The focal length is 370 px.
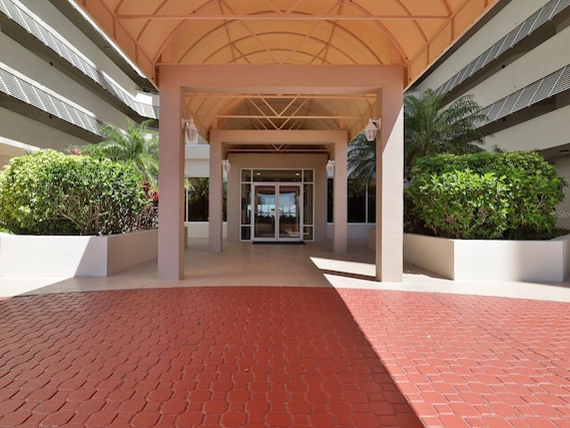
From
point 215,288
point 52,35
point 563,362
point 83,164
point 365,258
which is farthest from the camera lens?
point 52,35

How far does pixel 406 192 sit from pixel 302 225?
8389mm

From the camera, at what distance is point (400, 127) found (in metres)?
8.03

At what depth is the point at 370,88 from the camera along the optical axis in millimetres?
8147

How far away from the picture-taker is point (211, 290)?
23.1ft

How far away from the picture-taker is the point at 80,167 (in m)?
8.76

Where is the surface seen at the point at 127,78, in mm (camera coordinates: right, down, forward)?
(-11865, -10191, 27274)

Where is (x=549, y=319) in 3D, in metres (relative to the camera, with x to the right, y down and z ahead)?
(3.82, 1.52, 5.40)

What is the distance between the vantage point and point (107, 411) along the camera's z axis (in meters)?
2.81

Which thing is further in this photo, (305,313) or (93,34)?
(93,34)

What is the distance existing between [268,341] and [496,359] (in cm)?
246

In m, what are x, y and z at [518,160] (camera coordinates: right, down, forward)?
(5.73, -1.30, 9.15)

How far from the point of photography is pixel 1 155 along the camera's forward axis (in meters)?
17.6

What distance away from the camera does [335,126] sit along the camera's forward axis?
14472 mm

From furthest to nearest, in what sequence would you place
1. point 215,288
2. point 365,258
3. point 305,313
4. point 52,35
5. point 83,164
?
point 52,35
point 365,258
point 83,164
point 215,288
point 305,313

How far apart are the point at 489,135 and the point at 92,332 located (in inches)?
814

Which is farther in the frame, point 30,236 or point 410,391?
point 30,236

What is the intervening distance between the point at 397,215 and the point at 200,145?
50.3 feet

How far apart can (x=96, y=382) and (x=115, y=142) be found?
564 inches

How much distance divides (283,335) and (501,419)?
2.42 m

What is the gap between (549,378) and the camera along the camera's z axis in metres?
3.49

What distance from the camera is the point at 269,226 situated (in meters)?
18.5

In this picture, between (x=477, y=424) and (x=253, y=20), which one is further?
(x=253, y=20)
